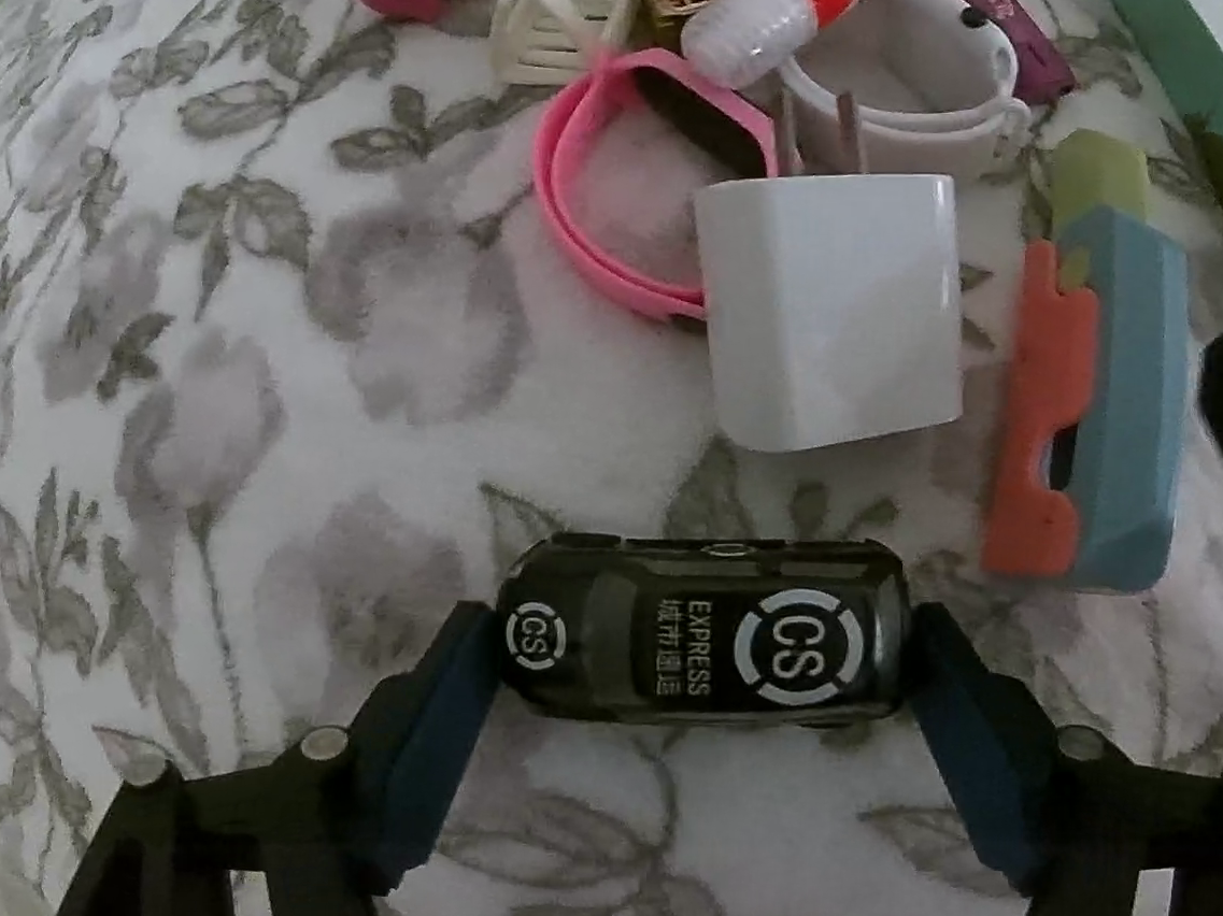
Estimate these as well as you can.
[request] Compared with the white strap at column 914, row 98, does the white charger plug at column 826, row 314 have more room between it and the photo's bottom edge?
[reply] No.
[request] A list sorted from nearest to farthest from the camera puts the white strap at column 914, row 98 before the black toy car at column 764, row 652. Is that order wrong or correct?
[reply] Wrong.
